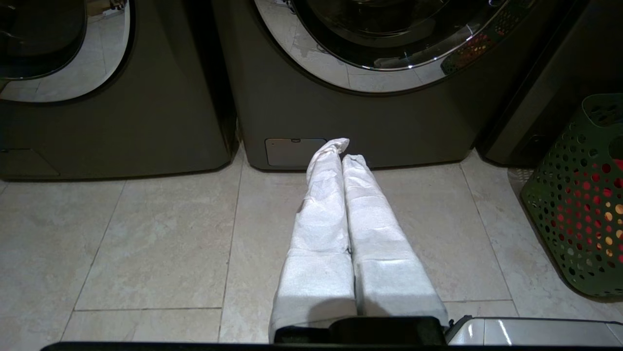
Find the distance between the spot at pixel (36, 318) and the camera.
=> About 29 in.
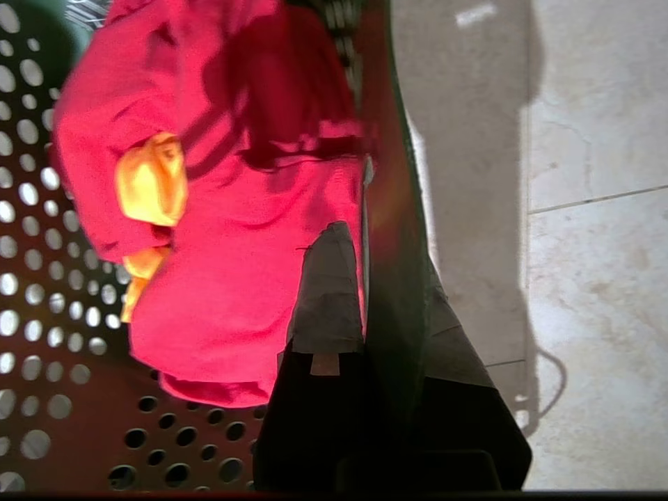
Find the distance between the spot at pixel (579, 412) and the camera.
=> About 25 in.
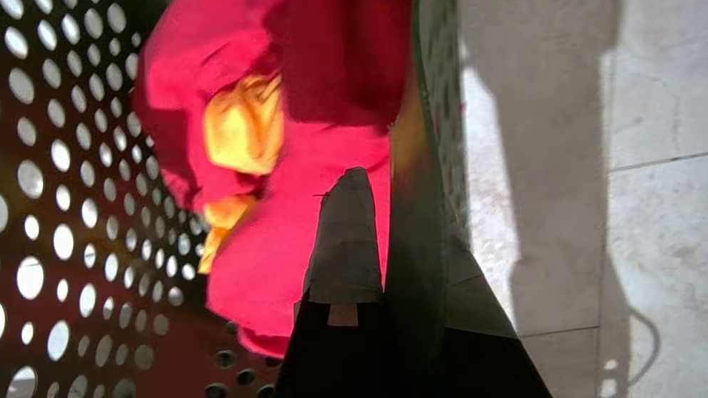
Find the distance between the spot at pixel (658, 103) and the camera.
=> About 17 in.
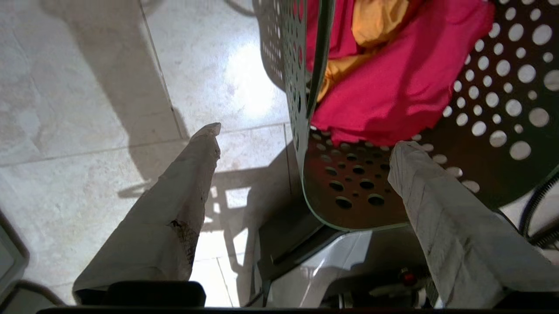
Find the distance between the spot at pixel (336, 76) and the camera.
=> About 16 in.
